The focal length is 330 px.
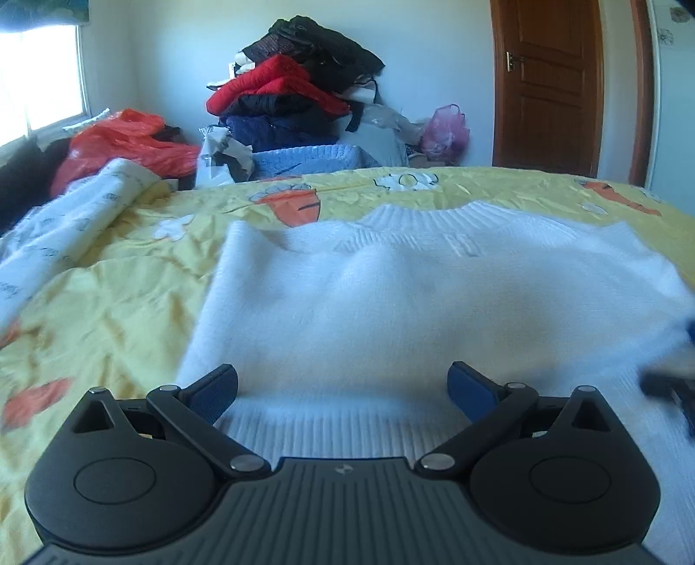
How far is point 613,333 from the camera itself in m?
0.16

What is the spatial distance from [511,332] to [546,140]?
2.29 m

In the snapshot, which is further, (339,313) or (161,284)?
(161,284)

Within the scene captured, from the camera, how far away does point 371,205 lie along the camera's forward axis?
38.5 cm

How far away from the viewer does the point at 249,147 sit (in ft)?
2.25

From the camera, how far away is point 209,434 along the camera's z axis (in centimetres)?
6.9

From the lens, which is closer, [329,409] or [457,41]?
[329,409]

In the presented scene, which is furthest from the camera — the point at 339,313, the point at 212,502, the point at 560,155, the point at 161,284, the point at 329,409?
the point at 560,155

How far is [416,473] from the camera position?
0.06 m

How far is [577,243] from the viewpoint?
10.25 inches

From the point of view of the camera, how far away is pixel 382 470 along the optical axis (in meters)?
0.06

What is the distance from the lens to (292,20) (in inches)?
51.00

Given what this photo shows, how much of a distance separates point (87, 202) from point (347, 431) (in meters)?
0.47

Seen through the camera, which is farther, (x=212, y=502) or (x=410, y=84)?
(x=410, y=84)

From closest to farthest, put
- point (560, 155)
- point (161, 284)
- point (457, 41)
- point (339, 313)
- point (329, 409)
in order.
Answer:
point (329, 409) < point (339, 313) < point (161, 284) < point (457, 41) < point (560, 155)

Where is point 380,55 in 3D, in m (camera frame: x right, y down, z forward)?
(0.239, -1.481, 1.659)

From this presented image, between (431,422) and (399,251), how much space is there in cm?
14.0

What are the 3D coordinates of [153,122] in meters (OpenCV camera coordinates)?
(-0.454, -0.401, 0.609)

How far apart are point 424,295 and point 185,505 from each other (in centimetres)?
18.4

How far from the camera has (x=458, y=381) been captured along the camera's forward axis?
121 mm

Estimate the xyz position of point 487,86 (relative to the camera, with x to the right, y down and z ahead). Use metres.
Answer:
(0.938, -1.317, 1.656)

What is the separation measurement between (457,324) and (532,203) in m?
0.29

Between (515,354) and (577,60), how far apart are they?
2494 mm
